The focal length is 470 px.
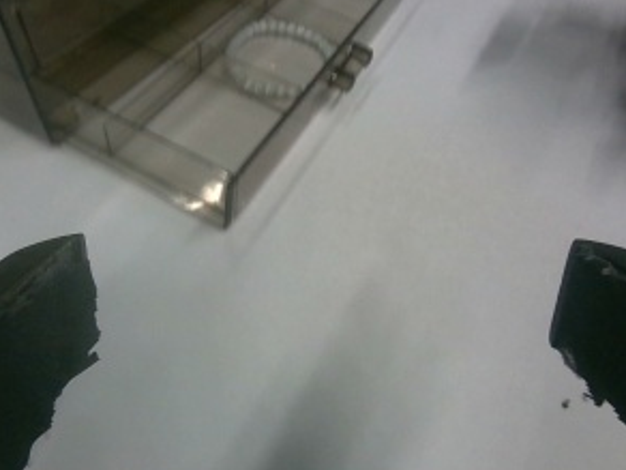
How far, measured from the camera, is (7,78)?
184 millimetres

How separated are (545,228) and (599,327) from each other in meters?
0.159

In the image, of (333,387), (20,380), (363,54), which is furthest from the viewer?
(363,54)

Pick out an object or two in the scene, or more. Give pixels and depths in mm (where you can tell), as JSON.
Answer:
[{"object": "bracelet", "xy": [281, 50]}, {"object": "drawer handle", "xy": [344, 67], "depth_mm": 242}]

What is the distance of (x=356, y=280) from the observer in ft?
0.630

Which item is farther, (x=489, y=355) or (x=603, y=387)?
(x=489, y=355)

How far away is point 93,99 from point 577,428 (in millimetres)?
243

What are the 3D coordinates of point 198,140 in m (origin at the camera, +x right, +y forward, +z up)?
(-0.056, 0.222, 0.046)

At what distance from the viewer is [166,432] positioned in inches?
5.80

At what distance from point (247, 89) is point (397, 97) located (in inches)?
3.29

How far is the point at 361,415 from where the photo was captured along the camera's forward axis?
0.161 meters

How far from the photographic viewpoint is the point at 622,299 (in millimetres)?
74

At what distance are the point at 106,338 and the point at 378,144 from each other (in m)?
0.156

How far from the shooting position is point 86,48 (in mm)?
197

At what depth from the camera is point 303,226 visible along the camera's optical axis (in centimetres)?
20.3

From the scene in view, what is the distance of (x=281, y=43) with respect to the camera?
0.276m

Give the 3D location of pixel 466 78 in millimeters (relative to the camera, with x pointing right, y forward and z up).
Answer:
(90, 284, 93)

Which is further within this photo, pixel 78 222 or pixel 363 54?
pixel 363 54
